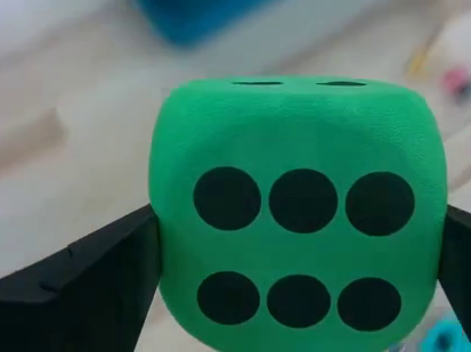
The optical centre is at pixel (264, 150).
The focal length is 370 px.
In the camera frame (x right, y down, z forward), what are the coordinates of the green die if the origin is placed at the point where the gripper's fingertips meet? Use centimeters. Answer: (-0.2, -1.6, -2.1)
